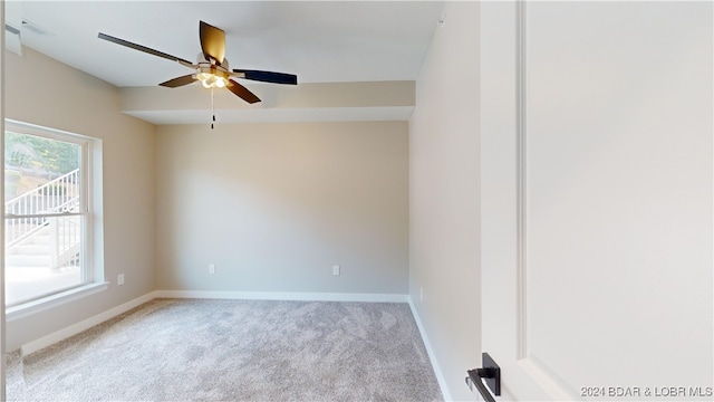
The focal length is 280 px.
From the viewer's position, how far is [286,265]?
11.8 ft

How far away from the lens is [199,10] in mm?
1858

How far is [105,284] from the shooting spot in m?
3.00

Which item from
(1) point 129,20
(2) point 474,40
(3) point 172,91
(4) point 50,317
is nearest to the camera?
(2) point 474,40

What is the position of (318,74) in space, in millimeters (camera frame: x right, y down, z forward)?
(-384, -1263, 2805)

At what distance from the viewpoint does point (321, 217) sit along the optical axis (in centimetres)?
359

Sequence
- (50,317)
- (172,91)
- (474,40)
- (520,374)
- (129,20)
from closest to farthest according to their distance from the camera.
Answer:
(520,374) < (474,40) < (129,20) < (50,317) < (172,91)

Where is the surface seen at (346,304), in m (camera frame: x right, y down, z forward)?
(-0.13, 1.26, 3.43)

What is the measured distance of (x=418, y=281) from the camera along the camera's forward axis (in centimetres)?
282

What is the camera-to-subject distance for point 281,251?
11.9 ft

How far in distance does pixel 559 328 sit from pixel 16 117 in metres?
3.62

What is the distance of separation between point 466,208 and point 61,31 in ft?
10.3

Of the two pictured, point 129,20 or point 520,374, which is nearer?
point 520,374

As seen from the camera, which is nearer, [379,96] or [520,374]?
[520,374]

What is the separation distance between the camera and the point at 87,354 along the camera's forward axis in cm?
233

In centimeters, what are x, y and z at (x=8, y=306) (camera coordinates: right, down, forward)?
(-286, 86, 230)

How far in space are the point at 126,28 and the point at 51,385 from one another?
258 cm

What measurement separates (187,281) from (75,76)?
98.1 inches

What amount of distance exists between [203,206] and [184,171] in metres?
0.51

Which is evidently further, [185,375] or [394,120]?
[394,120]

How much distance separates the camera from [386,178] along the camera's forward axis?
11.6ft

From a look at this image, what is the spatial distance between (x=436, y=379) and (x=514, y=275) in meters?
1.82

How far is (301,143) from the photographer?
11.7ft
